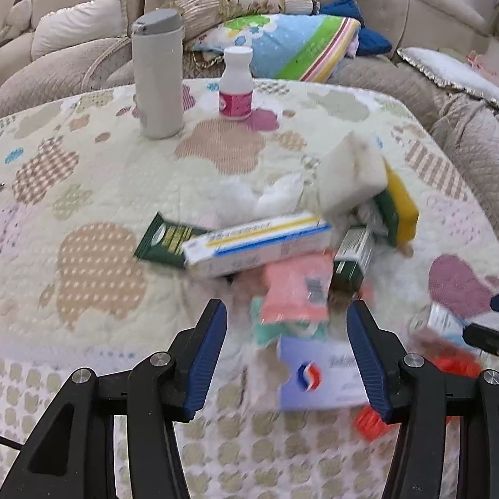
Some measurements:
Between the pink packet and the pink-labelled bottle at (235, 84), which is further from where the shot was taken?
The pink-labelled bottle
What gripper opening do I need for the pink packet?
4.5 centimeters
